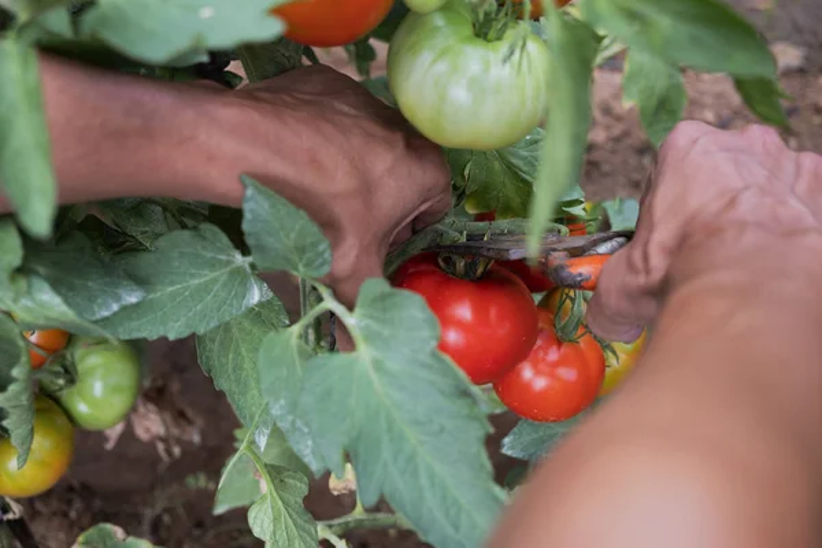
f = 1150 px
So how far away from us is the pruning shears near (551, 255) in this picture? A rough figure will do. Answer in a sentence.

The pruning shears near (551, 255) lies at roughly 21 inches from the camera.

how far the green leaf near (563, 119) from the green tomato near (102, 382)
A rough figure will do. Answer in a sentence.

The real-world distance between the green leaf near (563, 119) and the green tomato near (102, 382) is approximately 15 inches.

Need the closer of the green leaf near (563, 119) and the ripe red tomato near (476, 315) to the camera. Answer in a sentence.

Of the green leaf near (563, 119) and the ripe red tomato near (476, 315), the camera is closer to the green leaf.

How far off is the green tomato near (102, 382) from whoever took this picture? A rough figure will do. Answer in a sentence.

The green tomato near (102, 382) has a depth from the camera of 26 inches.

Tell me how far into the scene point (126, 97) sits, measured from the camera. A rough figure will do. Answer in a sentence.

The estimated depth of point (126, 97) from the camera is 18 inches.

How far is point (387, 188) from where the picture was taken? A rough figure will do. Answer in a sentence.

From where the picture was taken, point (387, 188) is about 21 inches away.

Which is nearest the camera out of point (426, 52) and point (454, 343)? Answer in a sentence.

Of point (426, 52) and point (454, 343), nearest the camera position is point (426, 52).

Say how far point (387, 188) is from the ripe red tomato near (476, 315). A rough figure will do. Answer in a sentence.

A straight line from point (387, 188) to the ripe red tomato near (476, 315) would be 4 inches long.

